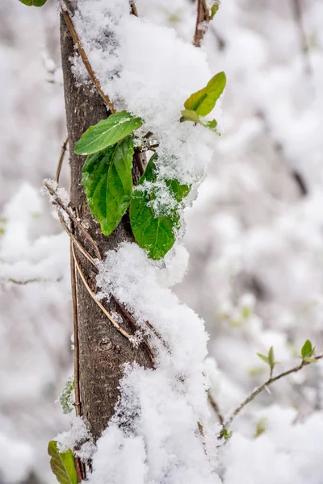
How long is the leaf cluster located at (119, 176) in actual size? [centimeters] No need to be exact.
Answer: 13 centimeters end to end.
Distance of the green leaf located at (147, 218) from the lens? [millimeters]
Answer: Depth: 352 millimeters.
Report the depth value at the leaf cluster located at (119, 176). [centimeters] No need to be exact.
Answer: Close to 35 centimeters.
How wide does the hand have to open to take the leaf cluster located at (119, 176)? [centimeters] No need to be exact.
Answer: I'd put it at 8 centimeters.
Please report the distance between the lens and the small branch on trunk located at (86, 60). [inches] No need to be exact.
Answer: Close to 14 inches.
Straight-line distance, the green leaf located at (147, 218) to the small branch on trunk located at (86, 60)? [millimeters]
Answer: Around 118 millimeters.
